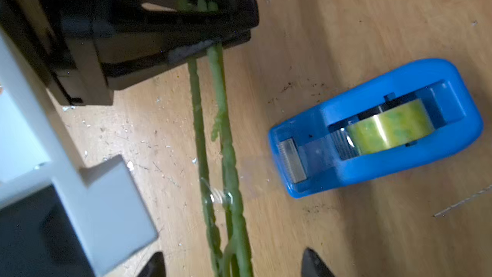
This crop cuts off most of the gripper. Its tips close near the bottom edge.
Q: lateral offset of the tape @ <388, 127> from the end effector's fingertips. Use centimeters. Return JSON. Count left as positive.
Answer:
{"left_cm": -8.6}
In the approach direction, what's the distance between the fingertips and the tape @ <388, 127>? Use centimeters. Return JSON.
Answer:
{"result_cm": 6.1}
